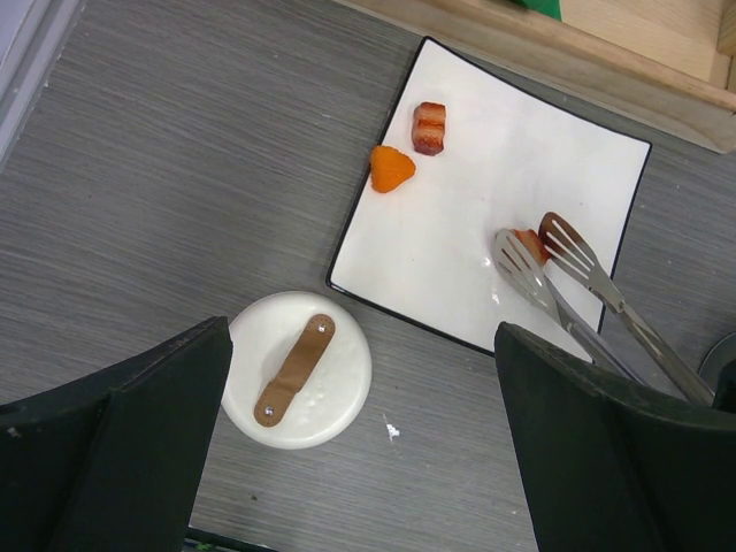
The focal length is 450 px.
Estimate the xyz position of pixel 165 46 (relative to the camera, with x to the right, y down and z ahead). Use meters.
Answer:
(-0.155, -0.176, 0.338)

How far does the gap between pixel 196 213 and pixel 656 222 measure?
384 millimetres

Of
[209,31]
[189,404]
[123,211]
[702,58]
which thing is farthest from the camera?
[702,58]

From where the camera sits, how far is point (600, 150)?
37.4cm

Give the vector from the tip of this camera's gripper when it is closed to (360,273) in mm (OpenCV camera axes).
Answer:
(-3, -21, 175)

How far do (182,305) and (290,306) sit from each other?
80mm

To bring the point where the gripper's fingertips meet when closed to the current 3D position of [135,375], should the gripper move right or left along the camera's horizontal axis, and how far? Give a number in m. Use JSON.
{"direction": "left", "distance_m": 0.046}

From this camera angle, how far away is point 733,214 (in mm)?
406

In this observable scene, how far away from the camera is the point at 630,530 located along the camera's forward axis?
0.07m

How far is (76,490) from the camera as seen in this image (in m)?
0.07

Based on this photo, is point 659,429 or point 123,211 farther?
point 123,211

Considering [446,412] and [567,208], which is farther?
[567,208]

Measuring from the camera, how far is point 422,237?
34.1cm

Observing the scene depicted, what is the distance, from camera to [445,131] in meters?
0.35

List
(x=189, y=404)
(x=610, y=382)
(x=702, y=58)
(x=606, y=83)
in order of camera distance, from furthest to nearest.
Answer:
(x=702, y=58) > (x=606, y=83) > (x=189, y=404) > (x=610, y=382)

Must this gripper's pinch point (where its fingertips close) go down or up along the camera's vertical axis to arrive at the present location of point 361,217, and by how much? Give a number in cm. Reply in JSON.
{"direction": "up", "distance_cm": 6.1}

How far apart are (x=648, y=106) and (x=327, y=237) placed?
0.30 m

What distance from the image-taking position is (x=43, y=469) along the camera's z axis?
6.2cm

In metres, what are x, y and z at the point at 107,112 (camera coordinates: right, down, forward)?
(-0.191, -0.121, 0.325)

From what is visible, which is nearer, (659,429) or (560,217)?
(659,429)

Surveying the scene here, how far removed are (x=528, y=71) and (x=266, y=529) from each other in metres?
0.41

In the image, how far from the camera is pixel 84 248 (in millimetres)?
312

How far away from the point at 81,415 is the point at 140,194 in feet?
0.95

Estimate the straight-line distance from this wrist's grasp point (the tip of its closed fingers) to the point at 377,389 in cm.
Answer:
19.5

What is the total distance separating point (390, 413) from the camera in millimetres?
333

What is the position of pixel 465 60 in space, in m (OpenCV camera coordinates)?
(0.078, -0.176, 0.361)

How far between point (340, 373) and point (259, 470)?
91 mm
